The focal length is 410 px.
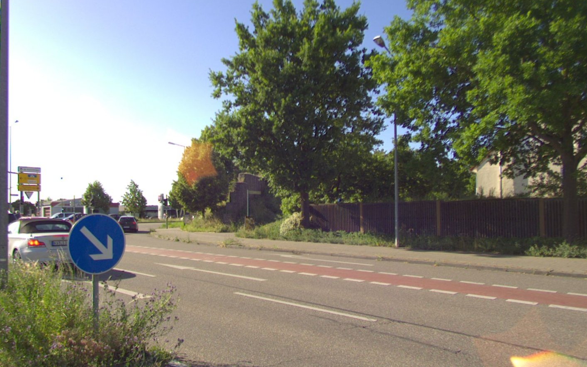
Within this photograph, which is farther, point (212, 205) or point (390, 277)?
point (212, 205)

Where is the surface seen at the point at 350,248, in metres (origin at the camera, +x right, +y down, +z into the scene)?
(2.41, 2.74, 18.11)

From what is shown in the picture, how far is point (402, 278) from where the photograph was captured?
10.6 meters

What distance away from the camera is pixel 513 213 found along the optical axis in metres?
18.3

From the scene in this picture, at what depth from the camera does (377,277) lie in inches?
417

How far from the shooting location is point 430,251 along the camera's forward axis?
16.6 m

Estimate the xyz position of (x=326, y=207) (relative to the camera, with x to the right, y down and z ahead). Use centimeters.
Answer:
(180, 132, 2395)

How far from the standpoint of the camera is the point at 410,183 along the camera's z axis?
28815 millimetres

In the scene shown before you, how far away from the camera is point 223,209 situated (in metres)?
37.7

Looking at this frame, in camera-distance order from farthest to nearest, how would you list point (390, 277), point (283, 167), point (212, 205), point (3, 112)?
point (212, 205)
point (283, 167)
point (390, 277)
point (3, 112)

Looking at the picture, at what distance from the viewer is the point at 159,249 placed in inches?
745

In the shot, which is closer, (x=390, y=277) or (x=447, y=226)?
(x=390, y=277)

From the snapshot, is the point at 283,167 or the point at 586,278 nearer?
the point at 586,278

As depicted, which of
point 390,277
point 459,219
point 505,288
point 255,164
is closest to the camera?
point 505,288

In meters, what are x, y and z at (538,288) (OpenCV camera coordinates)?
(5.20, 2.19, 9.42)

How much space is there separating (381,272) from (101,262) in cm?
873

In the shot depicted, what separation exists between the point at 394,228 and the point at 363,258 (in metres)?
6.50

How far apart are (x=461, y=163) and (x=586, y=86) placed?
223 inches

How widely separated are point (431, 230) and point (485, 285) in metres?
11.0

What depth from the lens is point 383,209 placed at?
859 inches

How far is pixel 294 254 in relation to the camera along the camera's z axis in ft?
56.1

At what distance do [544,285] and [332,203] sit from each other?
52.6ft

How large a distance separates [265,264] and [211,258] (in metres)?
2.70
